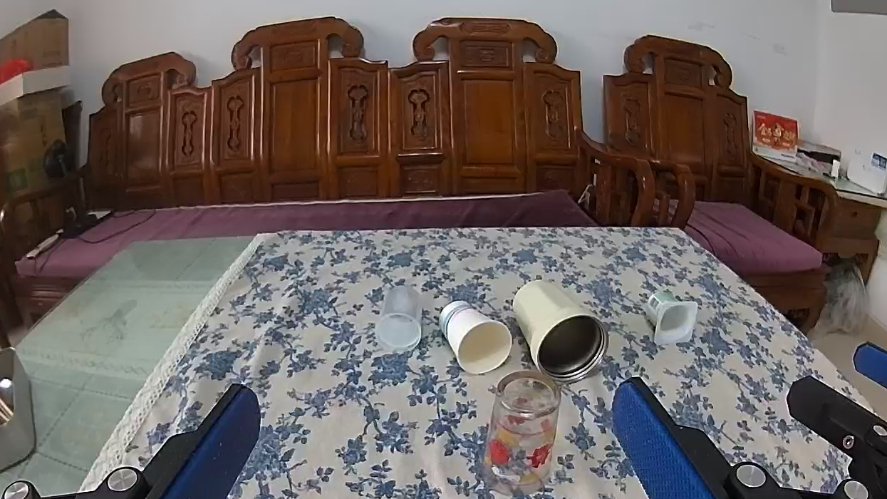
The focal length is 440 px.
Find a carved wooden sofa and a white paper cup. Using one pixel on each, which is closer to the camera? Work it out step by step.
Carved wooden sofa: at (369, 120), depth ≈ 150.9 cm
White paper cup: at (474, 335), depth ≈ 50.2 cm
Comparison: 50.2 < 150.9
Closer: white paper cup
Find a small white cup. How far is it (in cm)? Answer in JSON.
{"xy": [673, 315], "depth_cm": 54.6}
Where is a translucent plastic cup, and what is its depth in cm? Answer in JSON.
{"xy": [401, 319], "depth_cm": 54.2}
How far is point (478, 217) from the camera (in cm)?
133.1
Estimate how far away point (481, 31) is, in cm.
142.3
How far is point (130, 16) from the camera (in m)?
1.351
